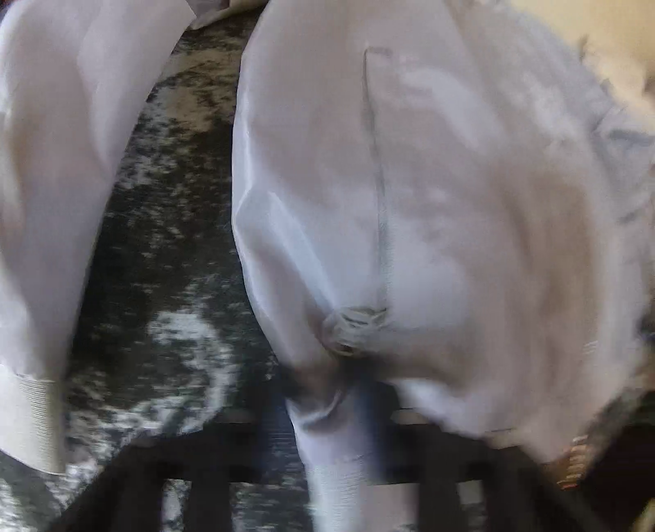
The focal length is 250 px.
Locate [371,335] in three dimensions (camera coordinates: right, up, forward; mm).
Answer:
(17, -24, 109)

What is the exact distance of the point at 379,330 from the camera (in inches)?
4.30

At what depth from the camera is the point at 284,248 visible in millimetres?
111

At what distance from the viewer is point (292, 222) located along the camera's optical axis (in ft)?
0.360

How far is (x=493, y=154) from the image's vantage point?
14.1 centimetres

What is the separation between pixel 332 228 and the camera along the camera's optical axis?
11.0 centimetres

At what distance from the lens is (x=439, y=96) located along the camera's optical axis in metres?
0.139

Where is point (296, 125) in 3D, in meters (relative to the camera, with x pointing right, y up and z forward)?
(-0.014, 0.069, 0.116)

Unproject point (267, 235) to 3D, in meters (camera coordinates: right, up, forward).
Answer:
(-0.024, 0.016, 0.110)

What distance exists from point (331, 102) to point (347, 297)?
98 mm

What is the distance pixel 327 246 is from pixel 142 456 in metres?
0.098

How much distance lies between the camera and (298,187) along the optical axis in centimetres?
11.1

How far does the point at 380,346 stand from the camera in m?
0.108

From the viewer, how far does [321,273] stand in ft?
0.363
